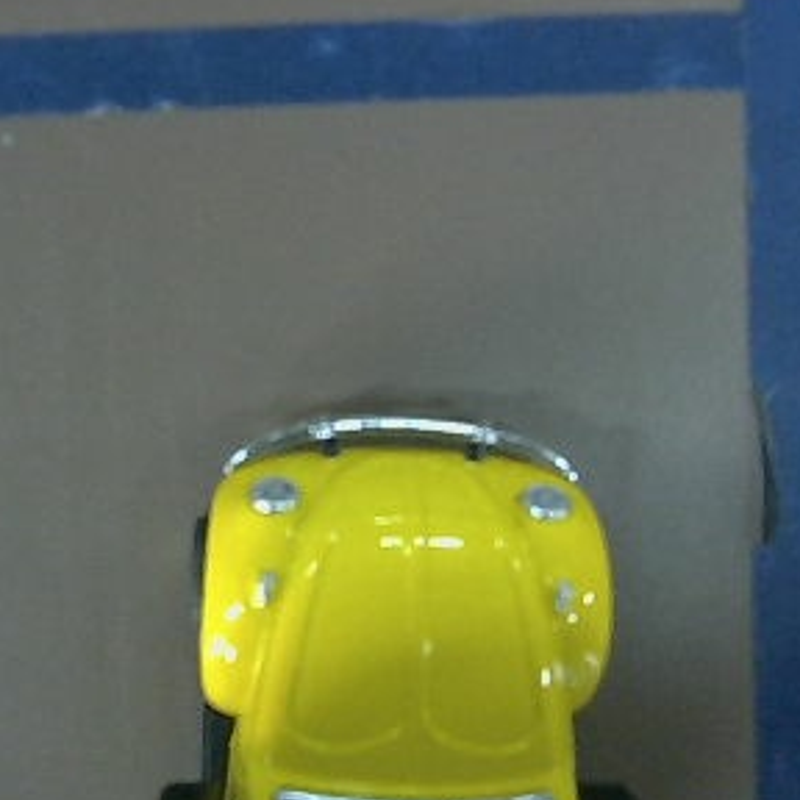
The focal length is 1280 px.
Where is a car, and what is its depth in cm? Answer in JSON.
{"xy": [406, 576], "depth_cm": 13.2}
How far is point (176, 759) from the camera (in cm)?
16.6
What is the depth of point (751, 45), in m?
0.163
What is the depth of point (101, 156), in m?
0.159
